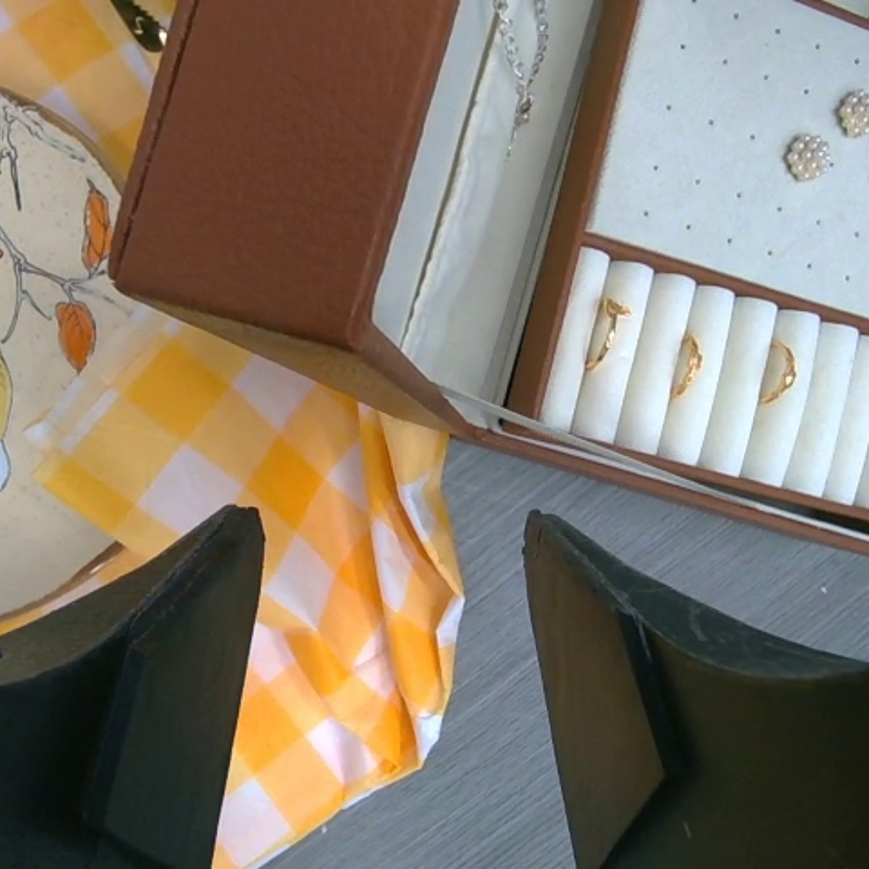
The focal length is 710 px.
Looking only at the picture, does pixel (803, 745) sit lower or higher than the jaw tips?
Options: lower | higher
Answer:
lower
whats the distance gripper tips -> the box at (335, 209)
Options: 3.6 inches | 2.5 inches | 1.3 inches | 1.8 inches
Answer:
3.6 inches
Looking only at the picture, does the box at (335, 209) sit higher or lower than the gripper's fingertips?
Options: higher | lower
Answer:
higher
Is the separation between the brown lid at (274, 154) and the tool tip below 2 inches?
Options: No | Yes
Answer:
No
